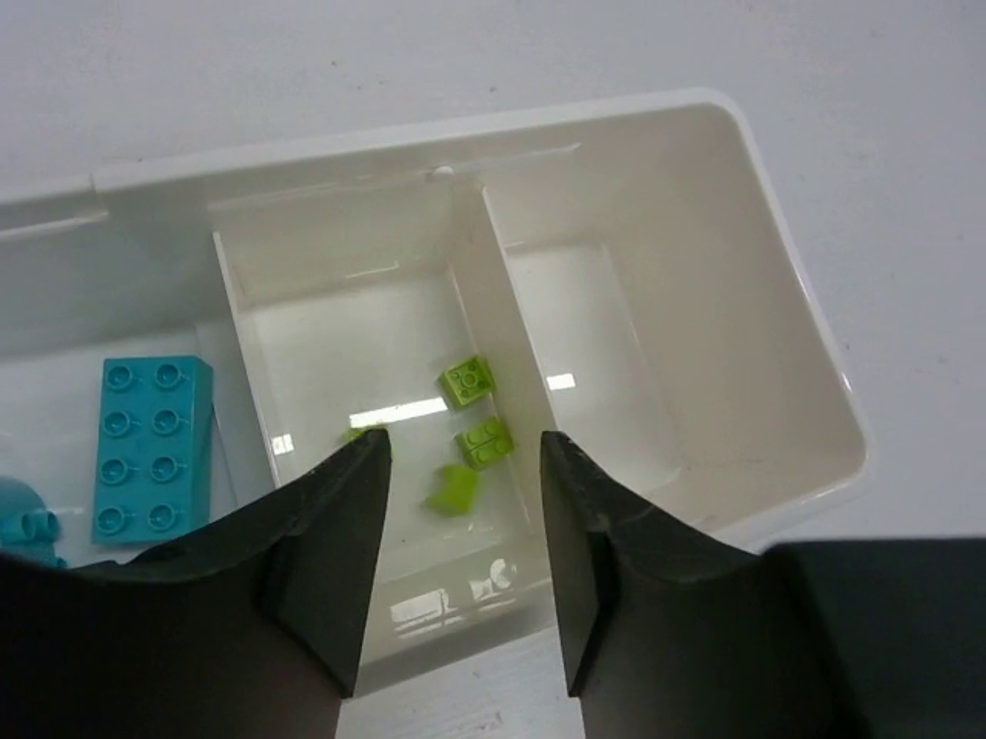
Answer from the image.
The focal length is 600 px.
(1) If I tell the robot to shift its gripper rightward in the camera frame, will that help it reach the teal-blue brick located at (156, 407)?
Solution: No.
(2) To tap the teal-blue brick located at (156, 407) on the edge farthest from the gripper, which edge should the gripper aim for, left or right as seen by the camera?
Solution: Left.
